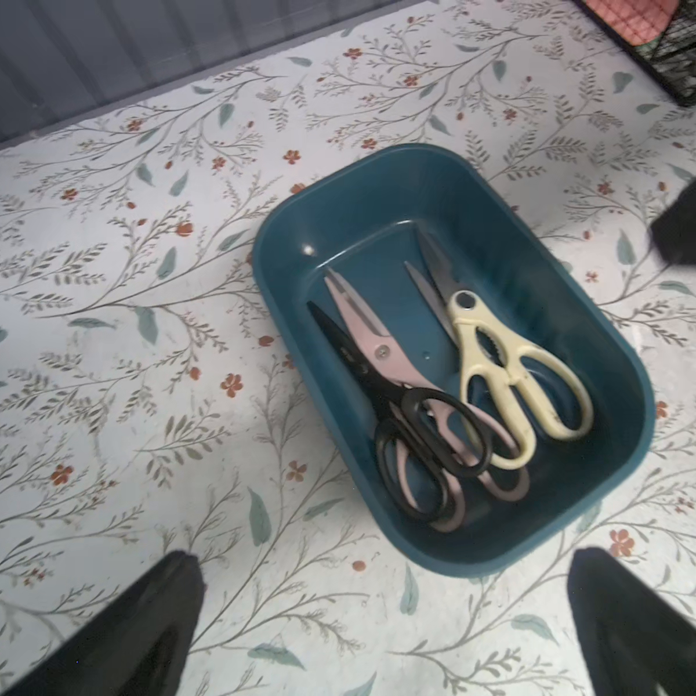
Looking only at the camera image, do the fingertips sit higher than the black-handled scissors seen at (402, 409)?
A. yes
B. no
B
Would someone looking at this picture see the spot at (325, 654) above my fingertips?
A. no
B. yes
A
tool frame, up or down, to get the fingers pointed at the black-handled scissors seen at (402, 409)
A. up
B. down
B
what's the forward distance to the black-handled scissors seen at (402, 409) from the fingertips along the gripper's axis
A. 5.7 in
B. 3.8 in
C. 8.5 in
A
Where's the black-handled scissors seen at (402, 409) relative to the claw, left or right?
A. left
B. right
B
